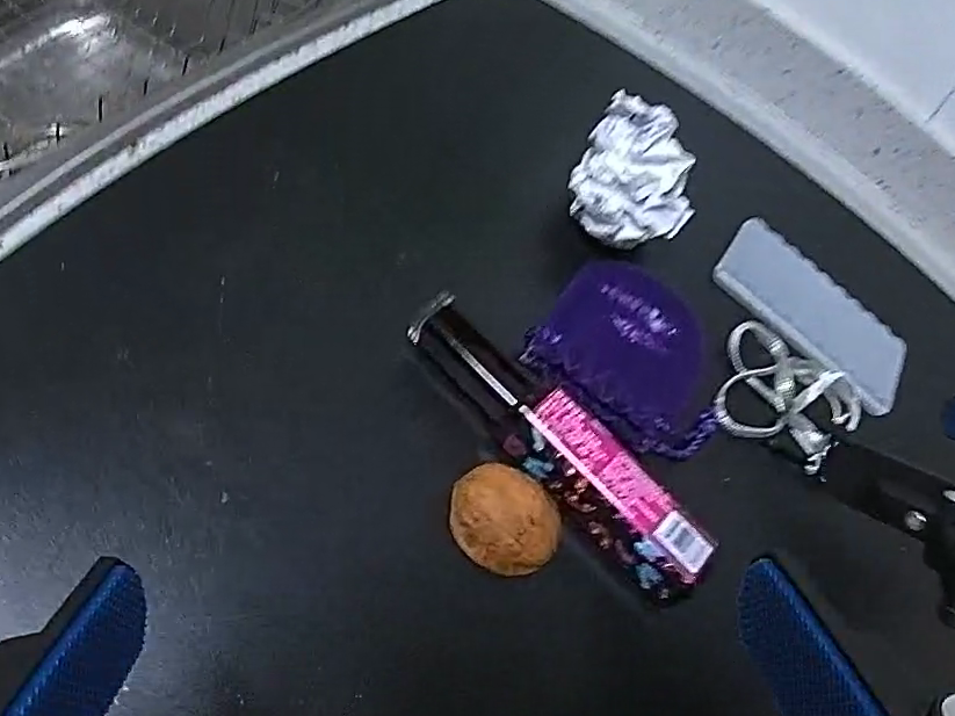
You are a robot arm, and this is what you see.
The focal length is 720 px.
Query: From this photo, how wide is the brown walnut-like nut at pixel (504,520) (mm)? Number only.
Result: 37
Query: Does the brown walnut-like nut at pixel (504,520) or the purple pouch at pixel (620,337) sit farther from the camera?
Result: purple pouch
